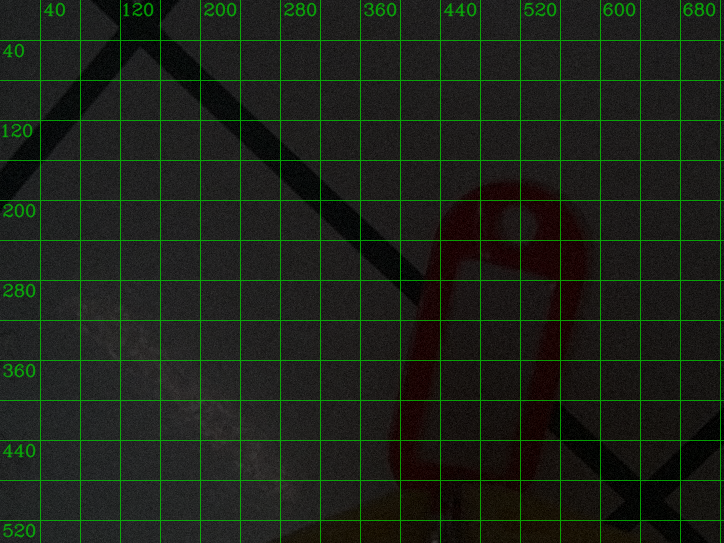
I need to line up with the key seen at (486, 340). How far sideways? Right 0.006m.
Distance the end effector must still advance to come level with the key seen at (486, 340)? 0.022m.
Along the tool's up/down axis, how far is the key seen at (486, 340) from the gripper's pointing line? Up 0.014m.
